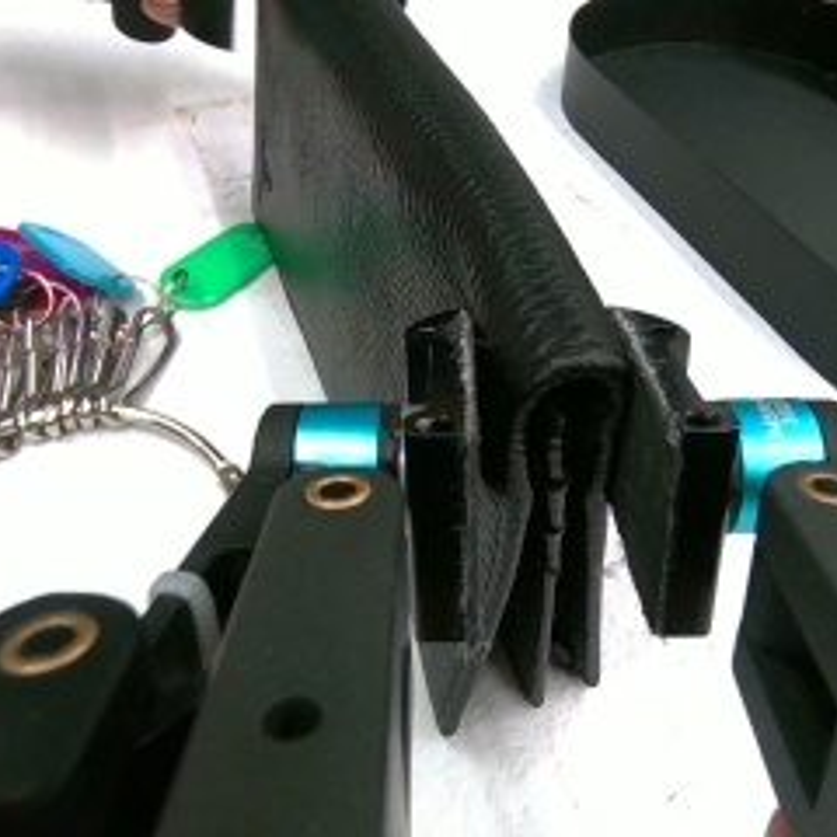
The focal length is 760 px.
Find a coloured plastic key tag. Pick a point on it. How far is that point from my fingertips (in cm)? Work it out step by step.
Where the fingertips would meet: at (540, 475), depth ~ 11.2 cm
Coloured plastic key tag: at (207, 277), depth ~ 22.3 cm
Ahead = object depth - fingertip depth = 22.3 - 11.2 = 11.1 cm
Right of the fingertips ~ -8.9 cm
Down from the fingertips ~ -5.0 cm
Total distance = sqrt(ahead**2 + right**2 + down**2) = sqrt(11.1**2 + (-8.9)**2 + (-5.0)**2) = 15.1 cm
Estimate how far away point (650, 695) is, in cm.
15.0
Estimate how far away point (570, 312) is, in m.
0.095
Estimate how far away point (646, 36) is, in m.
0.370
